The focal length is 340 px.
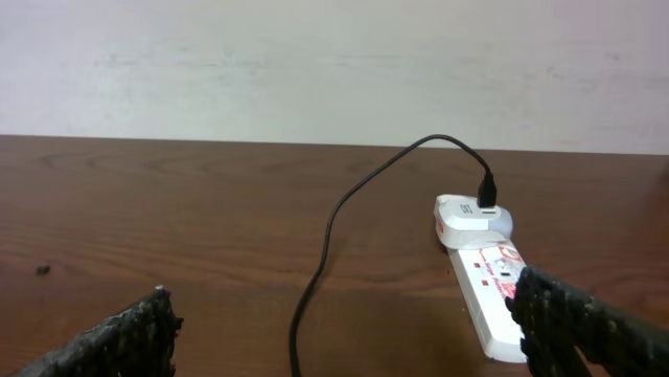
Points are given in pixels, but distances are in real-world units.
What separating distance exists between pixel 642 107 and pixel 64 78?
99.2cm

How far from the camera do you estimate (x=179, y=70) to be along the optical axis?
58.0 centimetres

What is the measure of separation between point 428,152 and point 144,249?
45.2cm

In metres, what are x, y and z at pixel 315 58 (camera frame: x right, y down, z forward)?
(-0.026, -0.209, 0.551)

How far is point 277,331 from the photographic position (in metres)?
0.282

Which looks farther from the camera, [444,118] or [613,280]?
[444,118]

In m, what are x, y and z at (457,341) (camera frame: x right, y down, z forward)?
(0.101, 0.125, 0.271)

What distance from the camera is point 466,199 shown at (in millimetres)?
347

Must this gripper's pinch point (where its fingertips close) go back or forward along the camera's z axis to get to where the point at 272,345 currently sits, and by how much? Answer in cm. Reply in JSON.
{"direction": "forward", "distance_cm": 17.6}

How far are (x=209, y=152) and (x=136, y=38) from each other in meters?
0.220

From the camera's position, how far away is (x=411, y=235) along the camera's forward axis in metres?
0.392

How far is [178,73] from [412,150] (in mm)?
428

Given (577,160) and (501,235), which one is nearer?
(501,235)

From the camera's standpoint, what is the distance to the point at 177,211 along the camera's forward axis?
43.8 cm

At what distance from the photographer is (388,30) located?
524 millimetres

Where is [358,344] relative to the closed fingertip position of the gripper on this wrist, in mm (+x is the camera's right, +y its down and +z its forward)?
(22, 91, 177)

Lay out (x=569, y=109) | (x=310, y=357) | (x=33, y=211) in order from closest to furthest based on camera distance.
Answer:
(x=310, y=357) → (x=33, y=211) → (x=569, y=109)

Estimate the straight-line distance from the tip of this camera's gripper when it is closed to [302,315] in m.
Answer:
0.216

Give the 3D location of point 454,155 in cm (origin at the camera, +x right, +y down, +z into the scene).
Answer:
(20.9, -5.4, 57.7)

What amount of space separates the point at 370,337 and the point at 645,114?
60.8cm

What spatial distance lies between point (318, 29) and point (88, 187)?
418 mm

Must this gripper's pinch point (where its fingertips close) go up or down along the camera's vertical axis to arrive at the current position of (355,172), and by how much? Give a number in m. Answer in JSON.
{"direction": "up", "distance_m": 0.058}

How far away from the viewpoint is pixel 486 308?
268 mm

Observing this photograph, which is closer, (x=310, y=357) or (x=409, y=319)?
(x=310, y=357)

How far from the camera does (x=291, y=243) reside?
1.248ft

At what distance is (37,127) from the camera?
0.659 m

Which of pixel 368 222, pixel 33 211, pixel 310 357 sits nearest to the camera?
pixel 310 357
